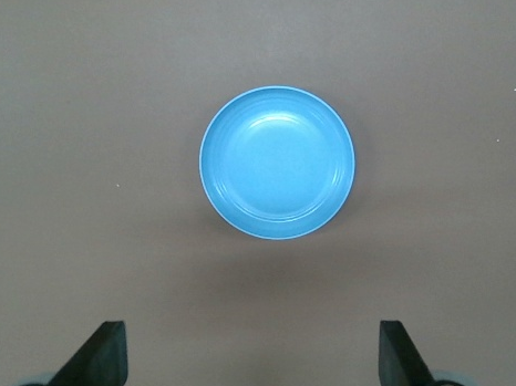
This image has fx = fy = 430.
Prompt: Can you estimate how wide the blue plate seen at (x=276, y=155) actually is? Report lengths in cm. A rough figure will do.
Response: 20 cm.

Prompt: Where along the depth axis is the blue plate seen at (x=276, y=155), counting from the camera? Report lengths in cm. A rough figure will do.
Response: 56 cm.

